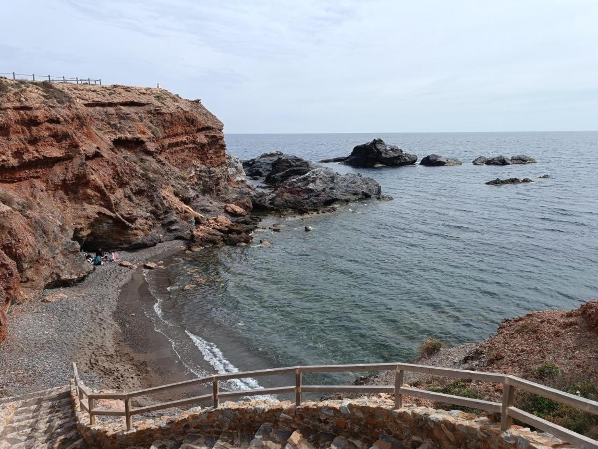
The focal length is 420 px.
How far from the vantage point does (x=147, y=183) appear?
1543 inches

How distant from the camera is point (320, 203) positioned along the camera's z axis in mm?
56694

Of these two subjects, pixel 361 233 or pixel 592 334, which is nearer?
pixel 592 334

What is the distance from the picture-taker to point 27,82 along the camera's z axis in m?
31.9

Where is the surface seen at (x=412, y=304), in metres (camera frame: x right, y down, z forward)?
(6.88, 4.89, 25.46)

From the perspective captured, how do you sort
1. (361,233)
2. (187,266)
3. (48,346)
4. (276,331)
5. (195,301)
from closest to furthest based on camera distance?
(48,346), (276,331), (195,301), (187,266), (361,233)

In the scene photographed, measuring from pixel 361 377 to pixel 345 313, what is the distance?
6.78 m

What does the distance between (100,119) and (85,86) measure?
19.1 feet

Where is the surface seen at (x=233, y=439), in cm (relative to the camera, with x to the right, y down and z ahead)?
(-138, 453, 876)

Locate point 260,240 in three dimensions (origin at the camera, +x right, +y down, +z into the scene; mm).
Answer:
(-3850, 1615, 41518)

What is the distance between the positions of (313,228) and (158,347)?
26.7 m

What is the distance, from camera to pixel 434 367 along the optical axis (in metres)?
6.98

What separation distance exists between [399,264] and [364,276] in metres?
3.84

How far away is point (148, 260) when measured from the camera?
3453cm

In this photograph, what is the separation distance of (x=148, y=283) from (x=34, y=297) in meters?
7.38

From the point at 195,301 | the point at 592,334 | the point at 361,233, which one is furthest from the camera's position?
the point at 361,233

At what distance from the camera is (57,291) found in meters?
26.2

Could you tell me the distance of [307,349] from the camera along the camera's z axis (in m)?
21.0

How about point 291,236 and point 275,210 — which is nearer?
point 291,236

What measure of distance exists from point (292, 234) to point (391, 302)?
1962 centimetres

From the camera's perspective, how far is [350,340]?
21532 mm

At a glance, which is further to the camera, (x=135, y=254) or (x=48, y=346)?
(x=135, y=254)

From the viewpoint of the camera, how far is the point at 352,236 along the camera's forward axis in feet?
139
